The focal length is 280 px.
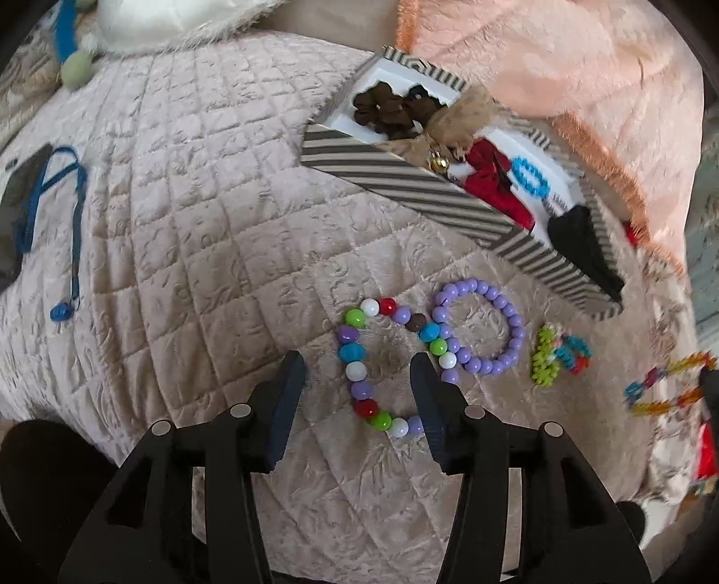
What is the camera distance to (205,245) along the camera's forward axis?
132mm

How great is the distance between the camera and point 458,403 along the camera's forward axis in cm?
8.1

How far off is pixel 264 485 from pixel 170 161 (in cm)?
20.6

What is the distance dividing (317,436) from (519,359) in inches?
5.47

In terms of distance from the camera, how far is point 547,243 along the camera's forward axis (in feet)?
0.72

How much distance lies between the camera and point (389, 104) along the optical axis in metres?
0.17

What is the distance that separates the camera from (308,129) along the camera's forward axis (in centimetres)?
14.1

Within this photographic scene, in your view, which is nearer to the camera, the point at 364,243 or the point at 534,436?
the point at 534,436

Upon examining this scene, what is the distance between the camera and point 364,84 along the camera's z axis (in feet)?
0.74

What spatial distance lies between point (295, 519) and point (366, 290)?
0.13 metres

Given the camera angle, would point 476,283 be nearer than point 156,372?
No

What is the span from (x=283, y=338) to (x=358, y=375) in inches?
1.54

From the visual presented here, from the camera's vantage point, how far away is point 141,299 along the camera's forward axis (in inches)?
4.38

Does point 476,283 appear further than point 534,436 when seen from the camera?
Yes

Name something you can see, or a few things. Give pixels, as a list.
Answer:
- multicoloured round-bead bracelet [360, 355]
- lilac bead bracelet [483, 333]

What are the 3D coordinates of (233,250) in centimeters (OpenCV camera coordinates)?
(-6.5, -2.3, 13.6)

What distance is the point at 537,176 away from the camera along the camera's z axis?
0.26 meters

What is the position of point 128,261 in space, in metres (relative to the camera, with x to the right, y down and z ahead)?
(-0.125, -0.018, 0.114)
